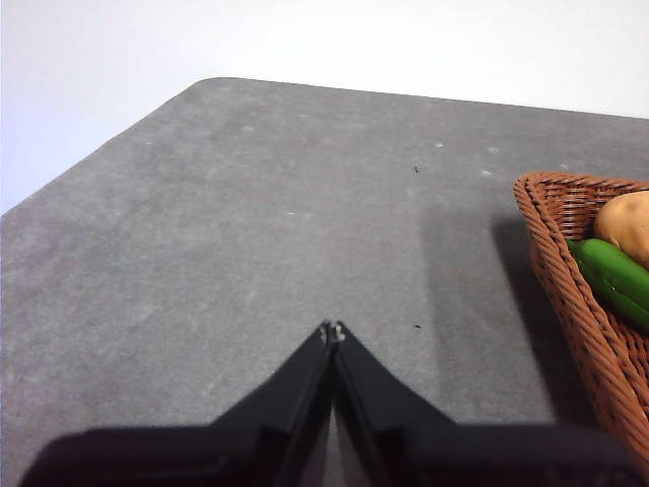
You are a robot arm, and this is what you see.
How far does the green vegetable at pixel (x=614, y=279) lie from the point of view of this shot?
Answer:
11.6 inches.
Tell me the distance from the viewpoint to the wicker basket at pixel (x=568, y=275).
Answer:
9.9 inches.
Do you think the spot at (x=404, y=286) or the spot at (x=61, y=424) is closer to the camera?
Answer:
The spot at (x=61, y=424).
